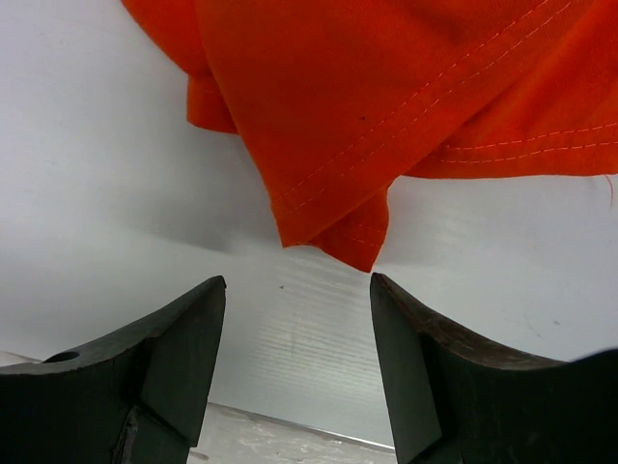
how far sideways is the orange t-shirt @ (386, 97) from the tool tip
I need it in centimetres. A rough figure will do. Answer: That's 3 cm to the right.
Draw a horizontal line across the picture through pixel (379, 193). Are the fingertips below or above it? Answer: In the picture, the fingertips are below pixel (379, 193).
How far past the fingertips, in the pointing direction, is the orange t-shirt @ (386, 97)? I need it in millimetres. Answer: 15 mm ahead.
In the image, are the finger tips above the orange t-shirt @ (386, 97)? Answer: No.
